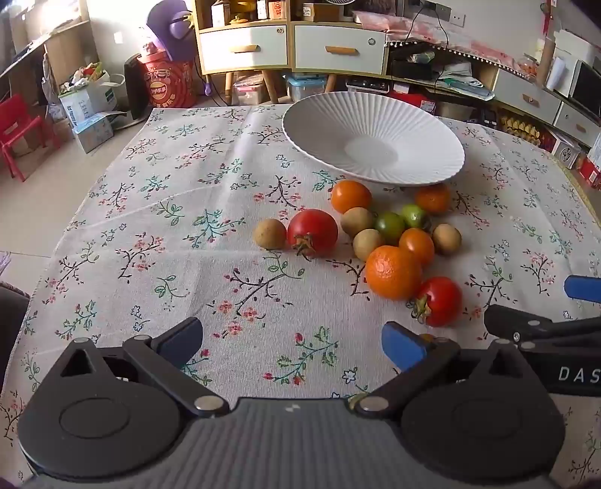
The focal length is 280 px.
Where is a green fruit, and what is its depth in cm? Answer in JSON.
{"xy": [389, 223], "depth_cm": 22.0}
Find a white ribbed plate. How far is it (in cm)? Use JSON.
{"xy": [370, 136], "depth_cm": 32.4}
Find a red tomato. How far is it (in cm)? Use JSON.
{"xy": [437, 308], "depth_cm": 17.0}
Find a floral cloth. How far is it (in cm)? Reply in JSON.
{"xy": [157, 248], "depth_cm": 23.5}
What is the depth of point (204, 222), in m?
0.253
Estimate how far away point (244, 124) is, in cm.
36.7
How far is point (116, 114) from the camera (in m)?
1.076
